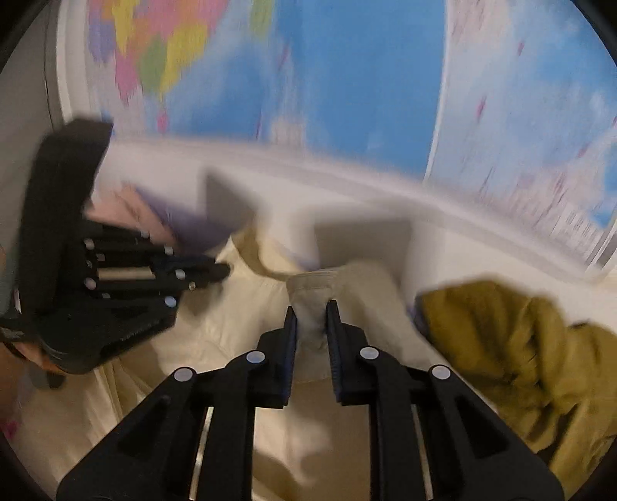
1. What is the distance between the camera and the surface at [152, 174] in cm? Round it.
roughly 33 cm
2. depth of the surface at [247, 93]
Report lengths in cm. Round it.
roughly 17 cm
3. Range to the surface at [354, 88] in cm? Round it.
roughly 13 cm
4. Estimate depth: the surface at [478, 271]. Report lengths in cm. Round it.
roughly 13 cm
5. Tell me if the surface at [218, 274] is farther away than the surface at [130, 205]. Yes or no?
no
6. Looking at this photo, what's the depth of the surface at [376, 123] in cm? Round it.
roughly 13 cm
